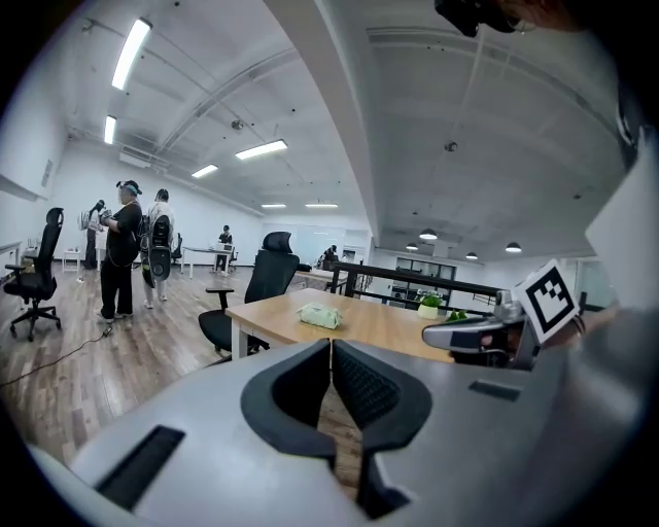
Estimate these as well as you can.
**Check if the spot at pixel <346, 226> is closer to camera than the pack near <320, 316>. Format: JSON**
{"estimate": false}

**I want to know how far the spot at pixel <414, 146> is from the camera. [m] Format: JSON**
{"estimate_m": 2.296}

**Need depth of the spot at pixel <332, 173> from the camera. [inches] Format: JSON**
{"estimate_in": 161.5}

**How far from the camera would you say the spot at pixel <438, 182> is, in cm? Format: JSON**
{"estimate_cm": 305.3}

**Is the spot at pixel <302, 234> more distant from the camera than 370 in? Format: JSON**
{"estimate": false}

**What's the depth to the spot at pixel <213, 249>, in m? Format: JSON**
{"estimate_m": 4.002}

